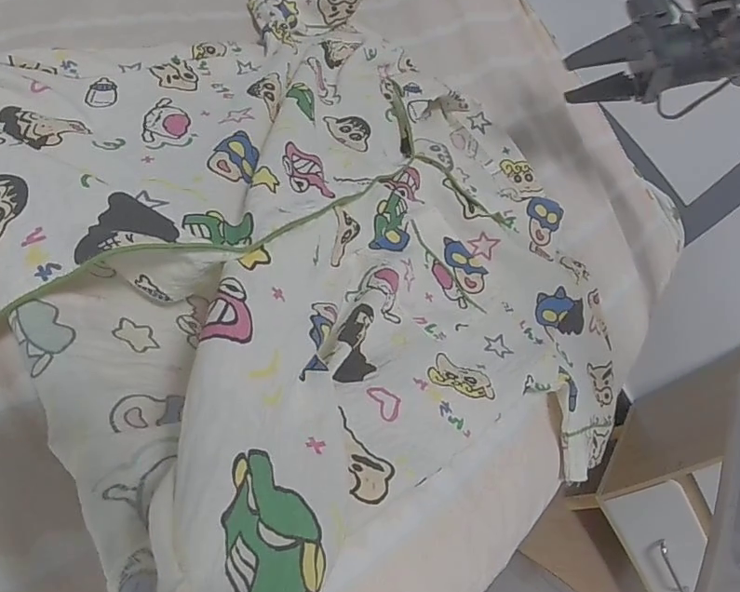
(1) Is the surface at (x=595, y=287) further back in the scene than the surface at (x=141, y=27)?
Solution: Yes.
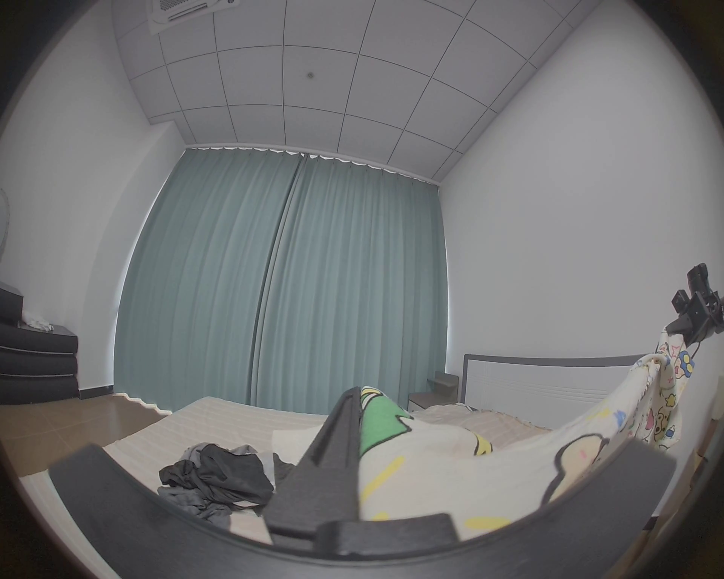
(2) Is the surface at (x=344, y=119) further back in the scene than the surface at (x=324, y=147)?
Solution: No.
